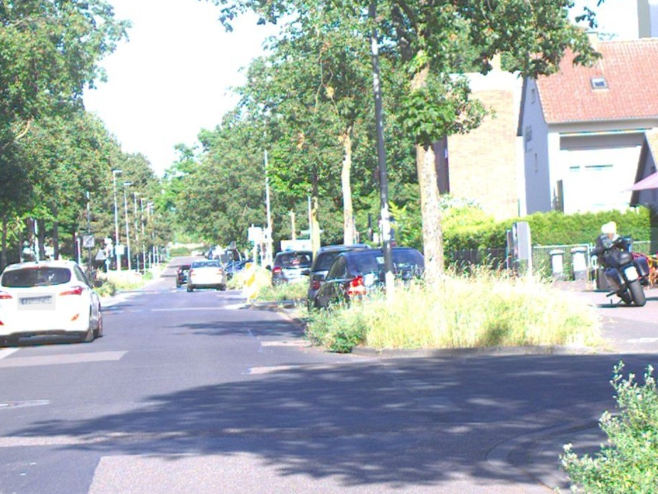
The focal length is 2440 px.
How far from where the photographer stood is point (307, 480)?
1576cm

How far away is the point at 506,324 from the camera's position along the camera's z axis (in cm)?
3160

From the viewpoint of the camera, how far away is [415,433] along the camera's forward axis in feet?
63.2

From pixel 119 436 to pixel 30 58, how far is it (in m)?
35.2

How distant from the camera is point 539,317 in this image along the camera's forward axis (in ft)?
103

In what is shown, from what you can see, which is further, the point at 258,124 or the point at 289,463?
the point at 258,124

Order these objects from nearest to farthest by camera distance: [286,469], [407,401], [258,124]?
[286,469] < [407,401] < [258,124]

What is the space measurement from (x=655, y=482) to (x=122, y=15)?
175 ft

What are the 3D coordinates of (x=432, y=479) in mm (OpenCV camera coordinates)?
(664, 1488, 15741)

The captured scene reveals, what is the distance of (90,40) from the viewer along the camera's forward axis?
179 feet

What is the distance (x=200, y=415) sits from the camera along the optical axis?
21.3 metres

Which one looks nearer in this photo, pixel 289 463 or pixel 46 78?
pixel 289 463

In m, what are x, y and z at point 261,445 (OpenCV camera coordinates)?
(-0.51, 1.49, 18.37)

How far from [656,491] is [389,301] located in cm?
2435

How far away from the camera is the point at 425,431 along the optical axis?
63.6 feet

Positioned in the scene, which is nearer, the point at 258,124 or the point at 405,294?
the point at 405,294

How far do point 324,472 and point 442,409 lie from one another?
16.9 ft

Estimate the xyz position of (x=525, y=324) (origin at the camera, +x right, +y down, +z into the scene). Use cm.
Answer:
(252, 100, 3143)

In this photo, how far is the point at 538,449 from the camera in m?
18.2

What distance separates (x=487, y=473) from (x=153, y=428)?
4687 mm

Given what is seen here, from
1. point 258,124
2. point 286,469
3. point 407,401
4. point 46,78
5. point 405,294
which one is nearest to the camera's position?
point 286,469

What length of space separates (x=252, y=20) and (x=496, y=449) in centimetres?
1799

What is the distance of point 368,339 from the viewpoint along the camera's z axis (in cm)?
3432
